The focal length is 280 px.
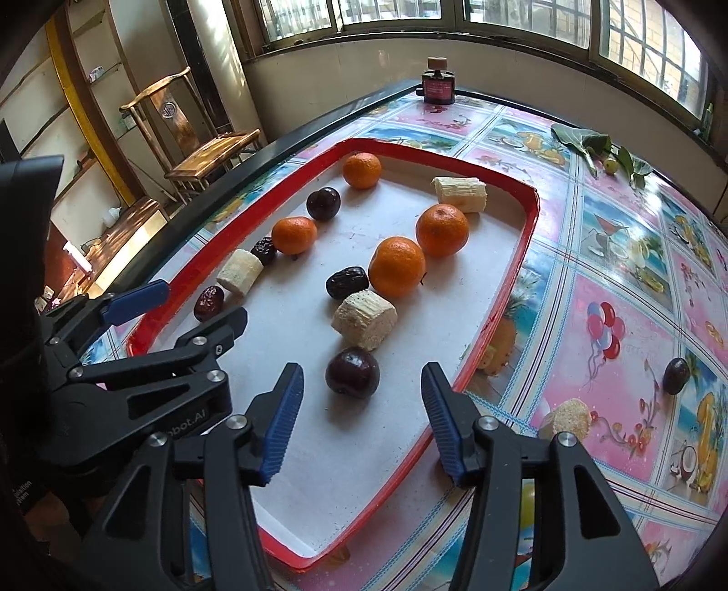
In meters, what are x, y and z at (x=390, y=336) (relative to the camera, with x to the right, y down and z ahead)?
(0.017, 0.022, 0.164)

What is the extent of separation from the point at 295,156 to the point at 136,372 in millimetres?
321

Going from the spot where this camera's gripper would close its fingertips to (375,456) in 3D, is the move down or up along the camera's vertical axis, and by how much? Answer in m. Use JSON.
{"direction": "down", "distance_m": 0.044}

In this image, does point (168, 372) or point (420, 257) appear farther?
point (420, 257)

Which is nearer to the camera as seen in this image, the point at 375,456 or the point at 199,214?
the point at 375,456

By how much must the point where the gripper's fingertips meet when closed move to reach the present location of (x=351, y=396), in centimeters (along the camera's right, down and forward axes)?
(-0.6, 1.3, 0.7)

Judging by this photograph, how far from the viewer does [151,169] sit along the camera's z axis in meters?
1.316

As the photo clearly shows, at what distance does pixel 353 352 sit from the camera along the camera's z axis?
139 millimetres

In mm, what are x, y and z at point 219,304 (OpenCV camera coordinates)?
(-104, 4, 189)

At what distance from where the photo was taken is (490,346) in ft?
0.506

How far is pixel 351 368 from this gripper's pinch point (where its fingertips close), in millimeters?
8

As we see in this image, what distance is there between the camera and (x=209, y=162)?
40.35 inches

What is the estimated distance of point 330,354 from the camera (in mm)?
163

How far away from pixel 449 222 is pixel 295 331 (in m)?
0.120

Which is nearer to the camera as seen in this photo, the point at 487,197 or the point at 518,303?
the point at 518,303

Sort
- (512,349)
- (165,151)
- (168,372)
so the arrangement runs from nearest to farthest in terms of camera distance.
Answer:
1. (168,372)
2. (512,349)
3. (165,151)

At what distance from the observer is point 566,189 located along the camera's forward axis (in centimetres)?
22.6

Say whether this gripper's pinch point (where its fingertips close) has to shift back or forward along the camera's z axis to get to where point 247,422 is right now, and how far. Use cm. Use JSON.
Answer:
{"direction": "back", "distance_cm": 5.5}

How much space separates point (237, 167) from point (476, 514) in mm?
412

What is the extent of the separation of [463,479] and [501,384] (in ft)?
0.308

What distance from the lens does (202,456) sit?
62mm

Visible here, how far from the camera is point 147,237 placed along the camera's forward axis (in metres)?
1.216

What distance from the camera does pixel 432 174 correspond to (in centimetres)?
23.7

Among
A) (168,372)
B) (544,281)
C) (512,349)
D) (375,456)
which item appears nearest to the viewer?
(168,372)

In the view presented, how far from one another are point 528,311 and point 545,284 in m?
0.030

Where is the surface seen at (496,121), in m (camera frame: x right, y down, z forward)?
(0.210, -0.276, 0.332)

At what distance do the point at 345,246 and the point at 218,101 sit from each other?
172.8 centimetres
